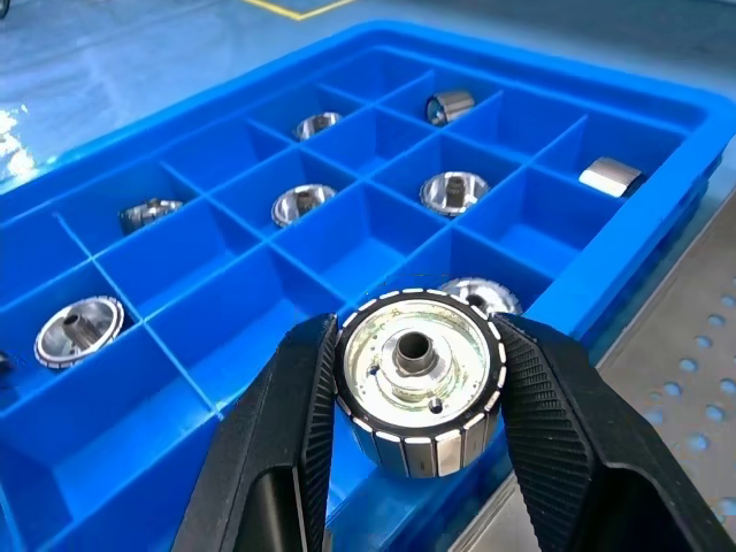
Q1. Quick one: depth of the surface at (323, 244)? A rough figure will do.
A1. It's 21 centimetres away.

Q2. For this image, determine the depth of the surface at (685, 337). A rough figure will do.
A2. 17 centimetres.

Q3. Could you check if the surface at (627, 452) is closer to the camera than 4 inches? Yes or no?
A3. yes

